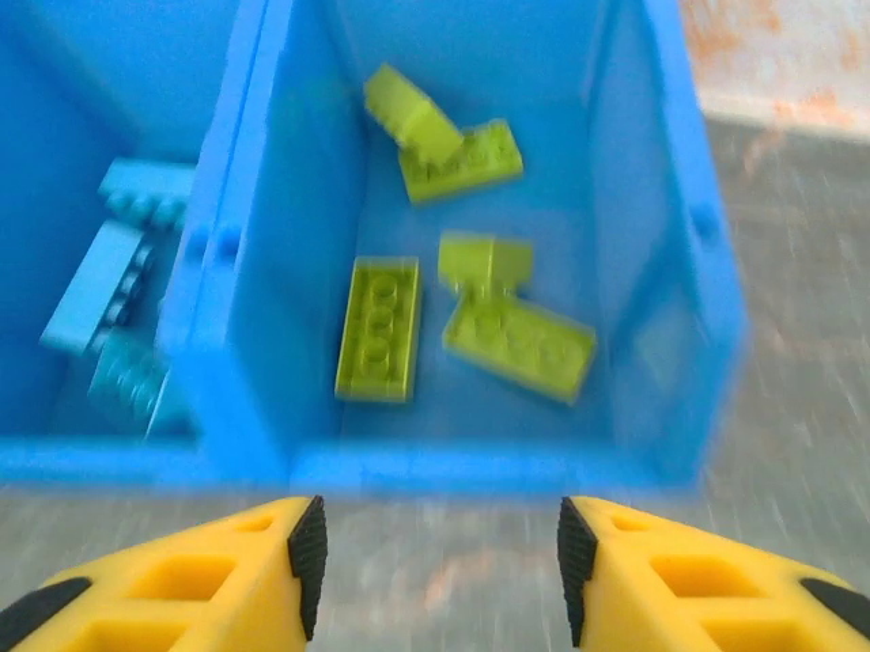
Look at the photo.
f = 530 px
To line the yellow-green lego at x=382, y=319 up vertically with the light-blue lego at x=103, y=285 in the picture, must the yellow-green lego at x=382, y=319 slide to the right? -> no
If the yellow-green brick at x=511, y=338 slid steadily rightward across the picture while the light-blue lego at x=103, y=285 stayed put, would their side-to-side gap shrink at first? -> no
